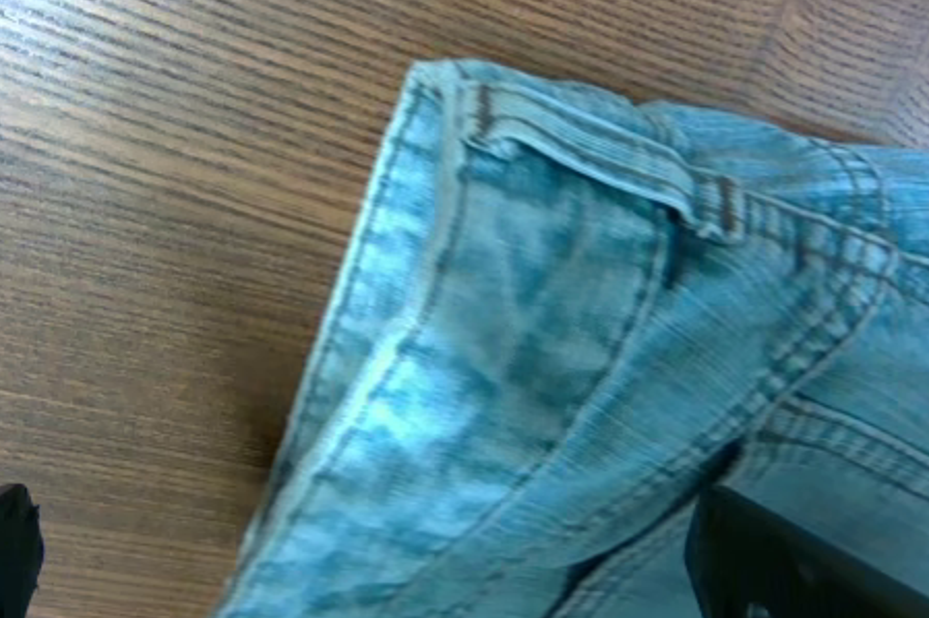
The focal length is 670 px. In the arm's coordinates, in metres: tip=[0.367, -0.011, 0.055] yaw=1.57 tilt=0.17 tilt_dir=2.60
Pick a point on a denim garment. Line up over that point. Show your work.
Denim garment: pixel (673, 300)
Where the gripper would land: (351, 414)
Gap right in the picture ≈ 0.063 m
Gap up in the picture ≈ 0.018 m
Picture right, in the arm's axes = (cos(yaw), sin(yaw)) = (cos(1.57), sin(1.57)) = (0.001, 1.000)
Picture up, in the arm's axes = (-sin(yaw), cos(yaw)) = (-1.000, 0.001)
Move = gap right · picture right + gap up · picture up = 0.063 · (0.001, 1.000) + 0.018 · (-1.000, 0.001) = (-0.018, 0.063) m
Goal = tip + move = (0.367, -0.011) + (-0.018, 0.063) = (0.349, 0.052) m
Length of the move = √((-0.018)² + 0.063²) = 0.066 m
Lined up before moving (within 0.02 m)? 0.066 ≥ 0.02, so no
